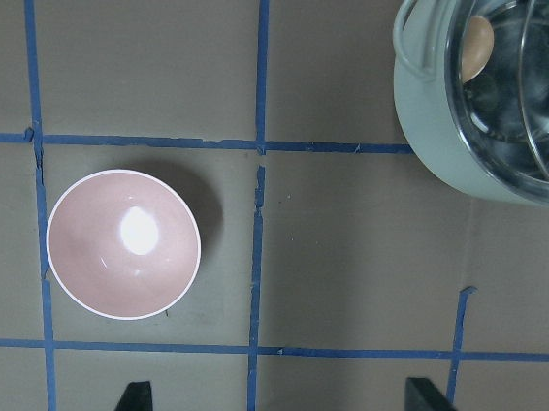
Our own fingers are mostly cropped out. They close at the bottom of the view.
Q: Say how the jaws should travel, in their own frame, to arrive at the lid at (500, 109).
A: right 23.3 centimeters, then up 14.6 centimeters, then forward 28.9 centimeters
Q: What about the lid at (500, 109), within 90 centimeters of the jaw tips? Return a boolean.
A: true
